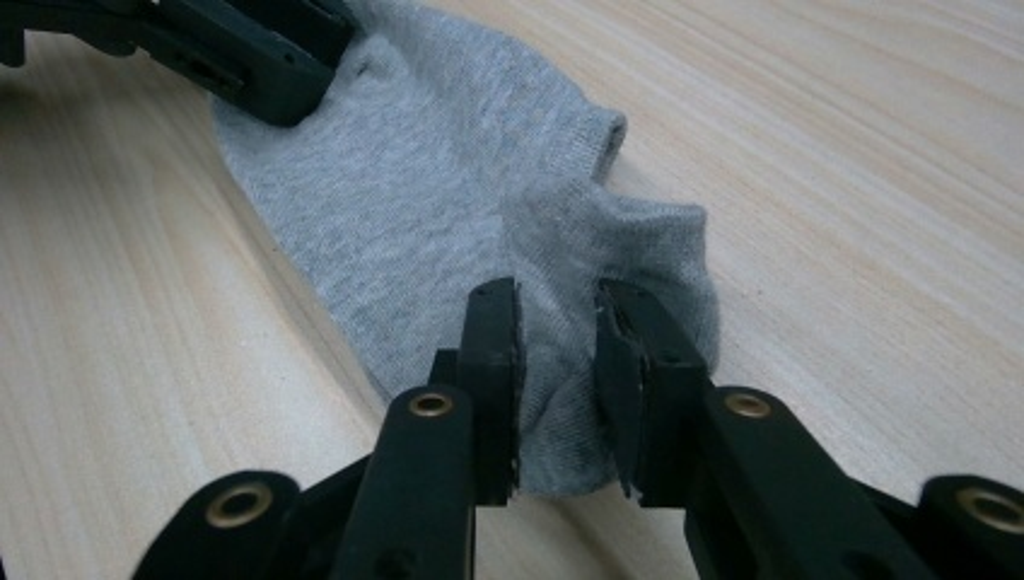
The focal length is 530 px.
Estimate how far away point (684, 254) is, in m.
0.093
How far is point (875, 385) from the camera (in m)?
0.109
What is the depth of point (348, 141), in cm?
14.7
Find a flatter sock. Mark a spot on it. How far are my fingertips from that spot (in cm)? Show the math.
Where the fingertips would meet: pixel (552, 320), depth ~ 11.2 cm
Flatter sock: pixel (428, 192), depth ~ 12.9 cm
Ahead = object depth - fingertip depth = 12.9 - 11.2 = 1.7 cm
Right of the fingertips ~ -2.9 cm
Down from the fingertips ~ -3.0 cm
Total distance = sqrt(ahead**2 + right**2 + down**2) = sqrt(1.7**2 + (-2.9)**2 + (-3.0)**2) = 4.5 cm
